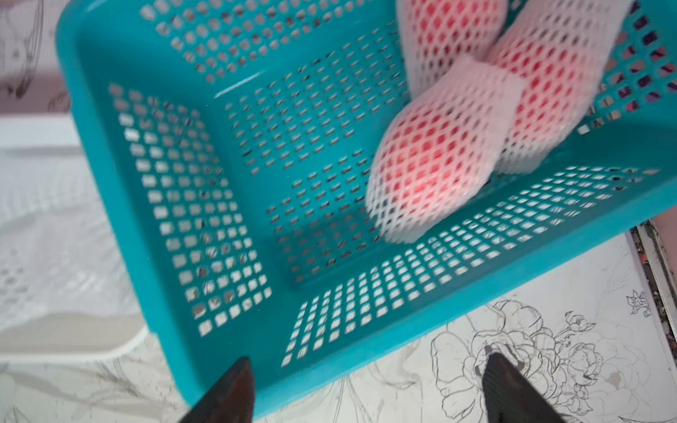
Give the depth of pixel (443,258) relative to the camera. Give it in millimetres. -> approx. 208 millimetres
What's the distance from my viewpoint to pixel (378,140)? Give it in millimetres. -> approx. 278 millimetres
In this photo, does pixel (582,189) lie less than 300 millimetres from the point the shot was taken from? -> yes
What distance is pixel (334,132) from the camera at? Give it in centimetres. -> approx. 29 centimetres
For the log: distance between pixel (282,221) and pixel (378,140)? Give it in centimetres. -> approx. 11 centimetres
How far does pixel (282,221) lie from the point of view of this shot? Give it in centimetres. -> approx. 29 centimetres
